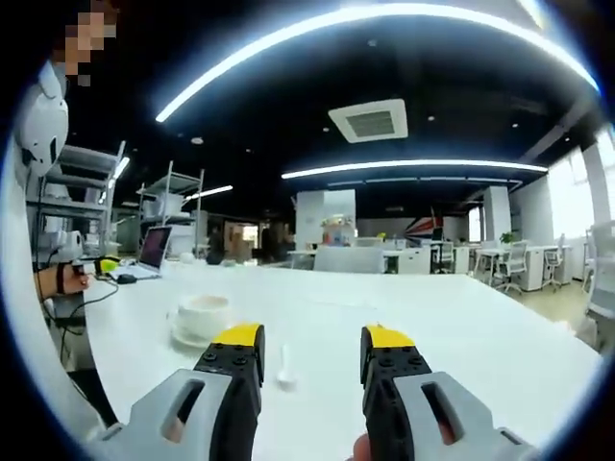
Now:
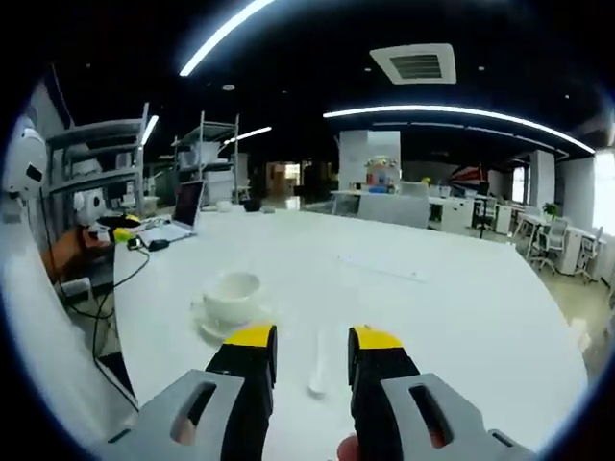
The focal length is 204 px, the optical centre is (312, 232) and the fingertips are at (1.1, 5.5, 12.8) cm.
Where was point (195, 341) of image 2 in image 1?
[167, 352]
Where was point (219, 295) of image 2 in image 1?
[193, 307]
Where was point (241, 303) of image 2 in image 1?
[214, 315]
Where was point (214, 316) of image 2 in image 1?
[187, 328]
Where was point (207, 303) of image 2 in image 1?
[181, 316]
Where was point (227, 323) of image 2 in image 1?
[198, 335]
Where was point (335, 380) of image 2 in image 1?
[306, 375]
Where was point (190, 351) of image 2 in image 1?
[163, 360]
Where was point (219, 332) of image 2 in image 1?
[193, 342]
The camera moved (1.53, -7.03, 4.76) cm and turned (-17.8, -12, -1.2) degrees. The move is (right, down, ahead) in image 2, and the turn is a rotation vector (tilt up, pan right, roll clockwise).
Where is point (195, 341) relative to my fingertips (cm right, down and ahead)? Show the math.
In image 1: (167, 352)
Lens distortion: too large to triangulate
Estimated depth ≈ 25.1 cm
Right of the camera ≈ -18.7 cm
Down from the camera ≈ 17.5 cm
From the fingertips = (right, down, depth) − fingertips = (-18.7, 17.5, 25.1) − (1.1, 5.5, 12.8) = (-19.8, 12.0, 12.3) cm
Between the fingers? no
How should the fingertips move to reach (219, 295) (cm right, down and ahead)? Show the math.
In image 1: (193, 307)
Lens distortion: too large to triangulate
Estimated depth ≈ 30.9 cm
Right of the camera ≈ -15.8 cm
Down from the camera ≈ 10.8 cm
From the fingertips = (right, down, depth) − fingertips = (-15.8, 10.8, 30.9) − (1.1, 5.5, 12.8) = (-16.9, 5.3, 18.1) cm
Between the fingers? no
